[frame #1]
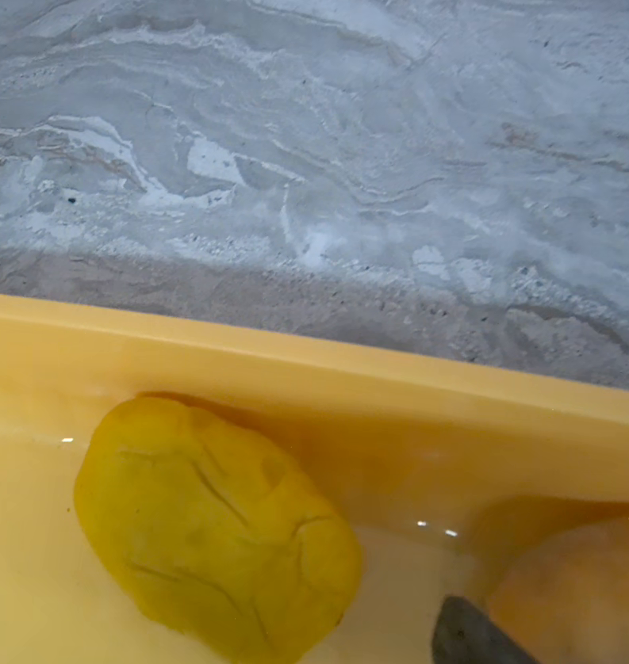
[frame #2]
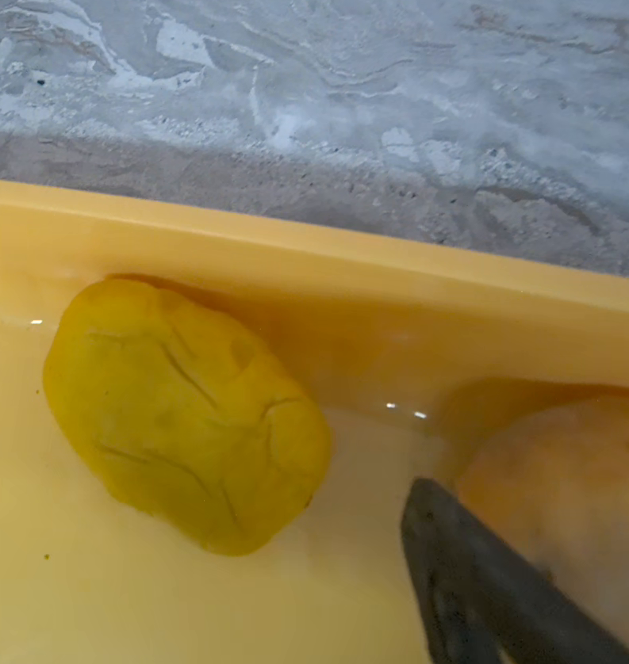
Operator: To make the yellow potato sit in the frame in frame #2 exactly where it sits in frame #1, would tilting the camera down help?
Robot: no
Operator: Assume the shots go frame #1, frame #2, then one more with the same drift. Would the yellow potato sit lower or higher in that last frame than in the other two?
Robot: higher
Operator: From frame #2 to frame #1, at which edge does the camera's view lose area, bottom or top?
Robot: bottom
